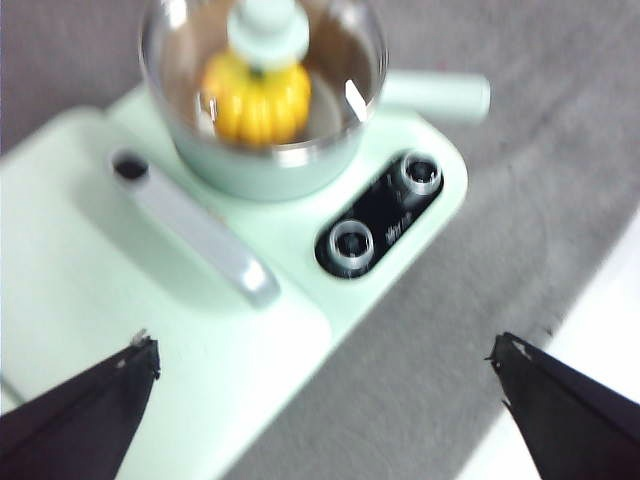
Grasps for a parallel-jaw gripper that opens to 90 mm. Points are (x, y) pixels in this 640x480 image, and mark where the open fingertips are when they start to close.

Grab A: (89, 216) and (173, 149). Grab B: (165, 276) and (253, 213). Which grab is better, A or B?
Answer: B

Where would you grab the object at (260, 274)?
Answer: [[174, 260], [224, 210]]

